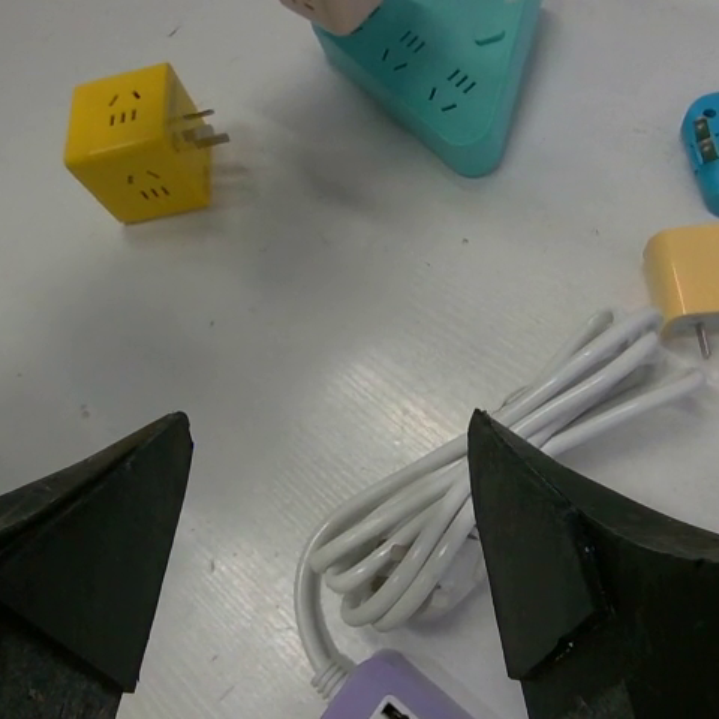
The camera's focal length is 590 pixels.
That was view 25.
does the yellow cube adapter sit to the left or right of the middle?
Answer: left
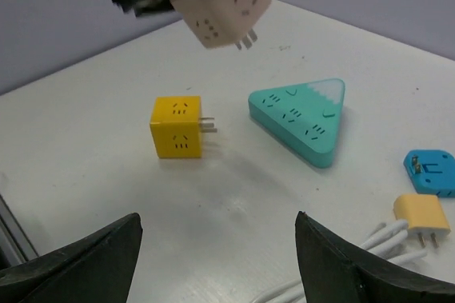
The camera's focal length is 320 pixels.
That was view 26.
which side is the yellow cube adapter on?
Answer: right
